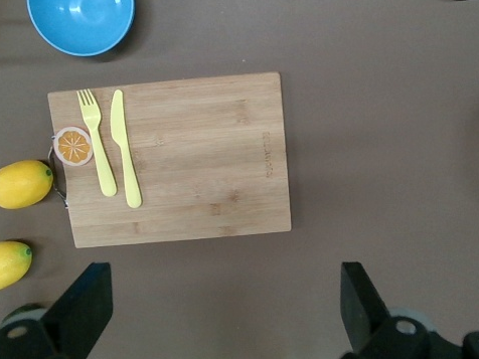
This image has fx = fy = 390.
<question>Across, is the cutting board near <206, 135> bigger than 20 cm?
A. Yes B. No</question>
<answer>A. Yes</answer>
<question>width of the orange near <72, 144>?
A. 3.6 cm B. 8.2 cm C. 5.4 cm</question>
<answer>C. 5.4 cm</answer>
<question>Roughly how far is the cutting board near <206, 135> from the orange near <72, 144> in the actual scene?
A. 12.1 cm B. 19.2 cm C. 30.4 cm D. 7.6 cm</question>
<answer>B. 19.2 cm</answer>
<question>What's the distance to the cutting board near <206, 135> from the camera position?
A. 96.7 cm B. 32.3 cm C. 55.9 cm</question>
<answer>C. 55.9 cm</answer>
